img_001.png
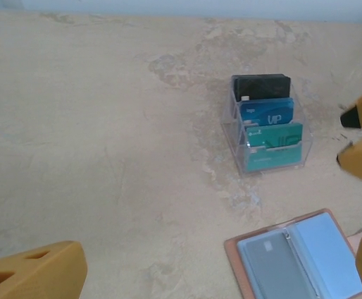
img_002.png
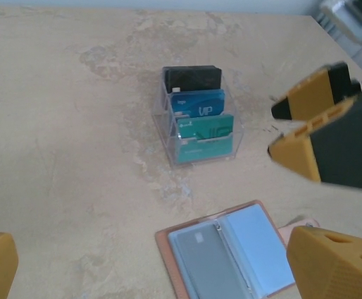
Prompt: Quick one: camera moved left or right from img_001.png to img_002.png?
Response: right

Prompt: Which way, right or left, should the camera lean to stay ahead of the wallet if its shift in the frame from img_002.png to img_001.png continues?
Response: right

